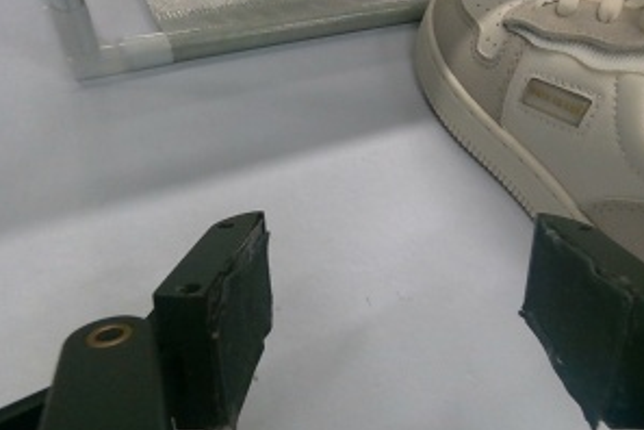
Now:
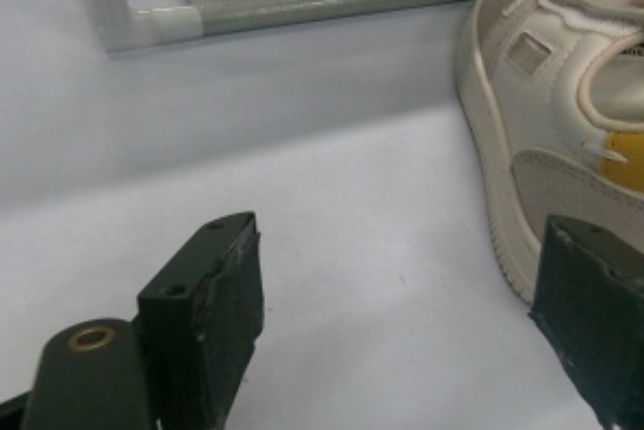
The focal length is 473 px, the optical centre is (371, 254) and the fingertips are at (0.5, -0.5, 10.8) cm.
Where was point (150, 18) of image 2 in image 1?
[119, 47]
